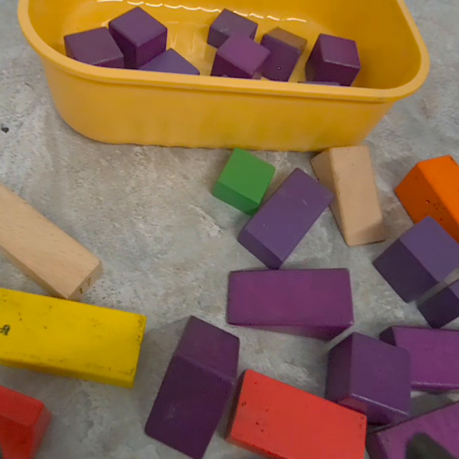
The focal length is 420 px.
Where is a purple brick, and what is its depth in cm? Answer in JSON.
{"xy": [194, 394], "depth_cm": 18.1}
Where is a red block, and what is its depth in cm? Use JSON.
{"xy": [290, 425], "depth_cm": 18.7}
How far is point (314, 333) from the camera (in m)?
0.22
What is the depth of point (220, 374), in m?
0.18
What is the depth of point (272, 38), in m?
0.30
